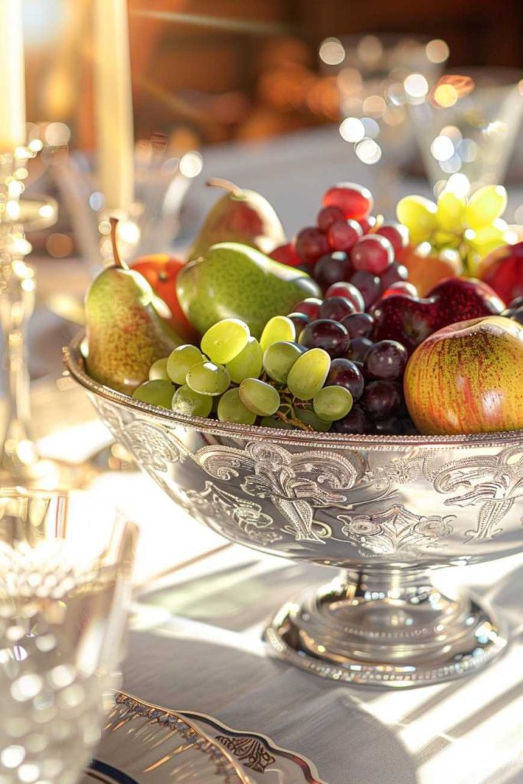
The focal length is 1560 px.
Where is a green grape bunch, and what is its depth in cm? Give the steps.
Location: (249, 379)
Edge pixels: (150, 370), (349, 391)
Span in pixels = sqrt((349 - 150)^2 + (391 - 370)^2) = 200 px
True span ≈ 10.3 cm
Distance from the camera = focal length * true span / span in pixels = 1560 * 10.3 / 200 = 80.3 cm
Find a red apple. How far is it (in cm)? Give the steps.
Location: (166, 289)
Edge pixels: (151, 254), (191, 341)
Span in pixels = sqrt((191 - 151)^2 + (341 - 254)^2) = 96 px
True span ≈ 6.0 cm
Distance from the camera = focal length * true span / span in pixels = 1560 * 6.0 / 96 = 97.5 cm
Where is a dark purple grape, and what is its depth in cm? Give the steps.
Location: (326, 337)
Edge pixels: (302, 330), (348, 344)
Span in pixels = sqrt((348 - 302)^2 + (344 - 330)^2) = 48 px
True span ≈ 2.5 cm
Distance from the camera = focal length * true span / span in pixels = 1560 * 2.5 / 48 = 81.2 cm
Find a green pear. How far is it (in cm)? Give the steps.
Location: (123, 327)
Edge pixels: (113, 219), (129, 393)
Span in pixels = sqrt((129 - 113)^2 + (393 - 219)^2) = 175 px
True span ≈ 10.0 cm
Distance from the camera = focal length * true span / span in pixels = 1560 * 10.0 / 175 = 89.1 cm
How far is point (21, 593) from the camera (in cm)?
69.9
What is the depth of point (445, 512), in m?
0.773
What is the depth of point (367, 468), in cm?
75.5
